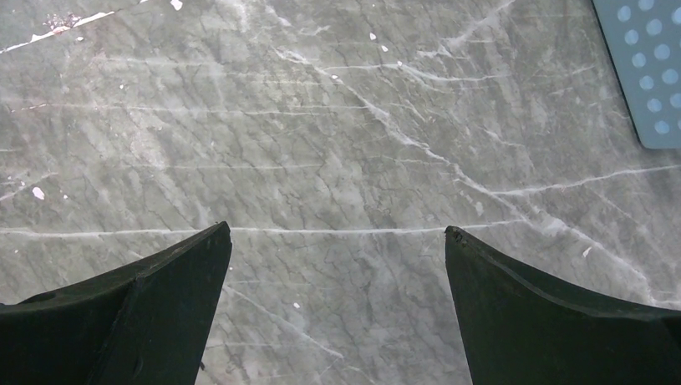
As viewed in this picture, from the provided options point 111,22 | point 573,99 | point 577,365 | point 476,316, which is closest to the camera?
point 577,365

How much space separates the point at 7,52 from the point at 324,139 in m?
0.195

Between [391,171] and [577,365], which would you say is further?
[391,171]

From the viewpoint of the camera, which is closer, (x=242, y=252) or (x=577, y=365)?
(x=577, y=365)

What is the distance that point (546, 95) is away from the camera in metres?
0.239

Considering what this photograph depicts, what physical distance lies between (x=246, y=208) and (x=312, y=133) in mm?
63

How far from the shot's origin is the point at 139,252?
22.9 cm

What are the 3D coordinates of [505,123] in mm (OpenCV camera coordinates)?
(111, -46, 239)

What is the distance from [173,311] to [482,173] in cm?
20.3

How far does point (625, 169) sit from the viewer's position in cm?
24.6

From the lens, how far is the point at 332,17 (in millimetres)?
228

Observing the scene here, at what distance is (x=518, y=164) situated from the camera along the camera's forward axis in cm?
24.1

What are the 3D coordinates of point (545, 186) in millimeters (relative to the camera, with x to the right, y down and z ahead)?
(140, -4, 243)

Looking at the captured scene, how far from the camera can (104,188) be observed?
0.740 feet

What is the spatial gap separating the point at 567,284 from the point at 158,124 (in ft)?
0.746

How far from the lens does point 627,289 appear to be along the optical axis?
25.1 cm

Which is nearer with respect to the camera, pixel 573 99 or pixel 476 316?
pixel 476 316

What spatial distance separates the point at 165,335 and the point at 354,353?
0.169m

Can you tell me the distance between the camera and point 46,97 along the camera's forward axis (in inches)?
8.67

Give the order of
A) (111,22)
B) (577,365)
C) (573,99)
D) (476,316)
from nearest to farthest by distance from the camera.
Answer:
(577,365) → (476,316) → (111,22) → (573,99)

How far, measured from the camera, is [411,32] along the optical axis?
231 millimetres

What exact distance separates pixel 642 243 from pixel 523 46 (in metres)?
0.163

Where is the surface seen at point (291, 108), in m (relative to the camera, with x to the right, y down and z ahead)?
(-0.031, -0.053, 0.230)
